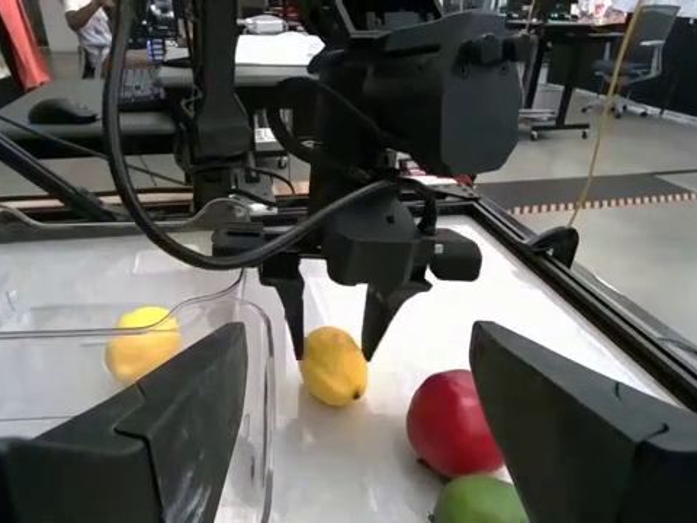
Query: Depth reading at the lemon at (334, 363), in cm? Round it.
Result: 36
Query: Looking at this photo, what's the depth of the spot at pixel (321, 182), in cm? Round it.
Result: 31
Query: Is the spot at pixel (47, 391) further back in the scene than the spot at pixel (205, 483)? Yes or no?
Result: Yes.
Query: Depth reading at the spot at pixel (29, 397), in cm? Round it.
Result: 36
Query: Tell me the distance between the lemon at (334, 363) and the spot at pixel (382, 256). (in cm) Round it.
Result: 12
